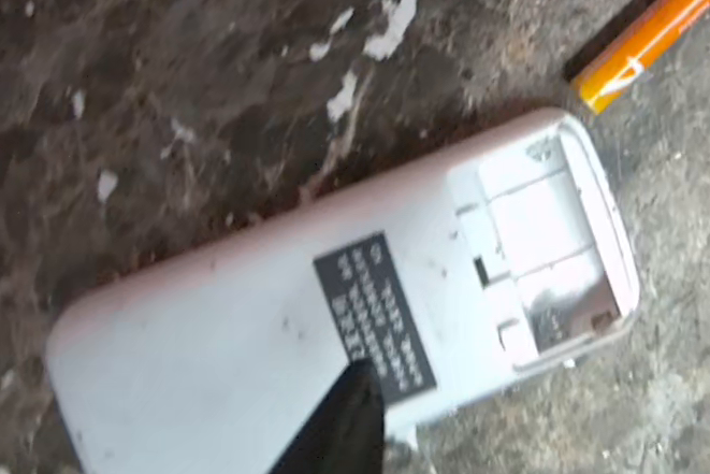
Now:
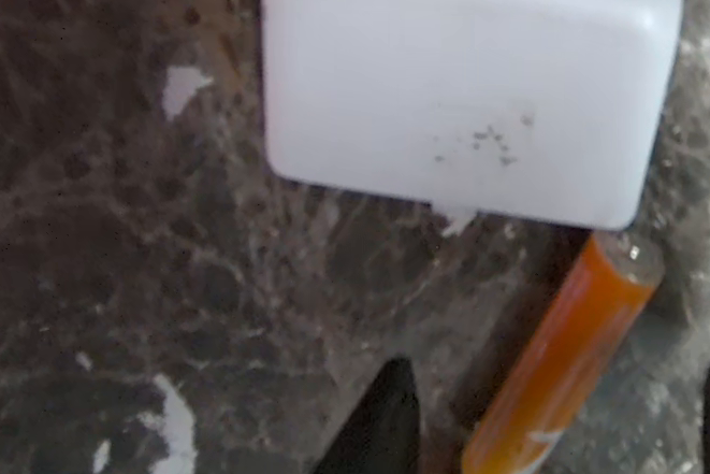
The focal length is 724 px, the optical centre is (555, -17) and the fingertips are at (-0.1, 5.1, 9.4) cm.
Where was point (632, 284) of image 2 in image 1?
out of view
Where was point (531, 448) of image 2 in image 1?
[626, 69]
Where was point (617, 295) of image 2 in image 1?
out of view
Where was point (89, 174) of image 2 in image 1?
out of view
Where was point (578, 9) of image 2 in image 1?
out of view
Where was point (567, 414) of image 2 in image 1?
[652, 56]
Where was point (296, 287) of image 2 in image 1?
out of view
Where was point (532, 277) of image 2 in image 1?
out of view
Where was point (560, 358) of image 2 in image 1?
[661, 19]
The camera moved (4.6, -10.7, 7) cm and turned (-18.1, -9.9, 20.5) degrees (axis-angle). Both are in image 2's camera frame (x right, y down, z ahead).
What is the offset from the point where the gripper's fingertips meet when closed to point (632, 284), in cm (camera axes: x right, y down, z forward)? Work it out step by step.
Same point in image 1: out of view, so can't triangulate
Estimated depth ≈ 9.3 cm
Right of the camera ≈ 1.0 cm
Down from the camera ≈ 3.6 cm
Offset = (right, down, depth) − fingertips = (1.0, 3.6, 9.3) − (-0.1, 5.1, 9.4) = (1.1, -1.5, -0.1) cm
Between the fingers? maybe
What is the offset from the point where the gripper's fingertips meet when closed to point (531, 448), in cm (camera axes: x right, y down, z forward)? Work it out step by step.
Same point in image 1: (626, 69)
Lens distortion: small
Without the rotation = (626, 69) rotated by (18.1, 9.9, -20.5) degrees = (742, -214)
Parallax in y = -214 − 448 = -662 px
Pixels from centre = -214 − (-17) = -197 px
Depth = (focal length × move down − pixels from centre × move ahead) ÷ parallax = (724 × (-10.7) − (-197) × 7) ÷ (-662) = (-7746.8 − (-1379)) ÷ (-662) = -6367.8 ÷ (-662) = 9.6 cm
Right of the camera ≈ -0.3 cm
Down from the camera ≈ 5.8 cm
Offset = (right, down, depth) − fingertips = (-0.3, 5.8, 9.6) − (-0.1, 5.1, 9.4) = (-0.2, 0.7, 0.2) cm
Between the fingers? yes
